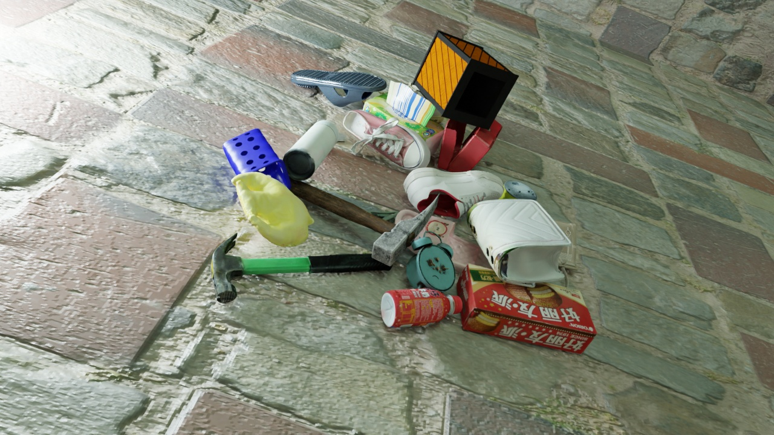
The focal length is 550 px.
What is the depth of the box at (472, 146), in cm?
136.9
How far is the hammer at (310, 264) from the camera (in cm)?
94.9
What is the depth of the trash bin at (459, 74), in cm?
129.4
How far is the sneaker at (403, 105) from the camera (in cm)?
148.9
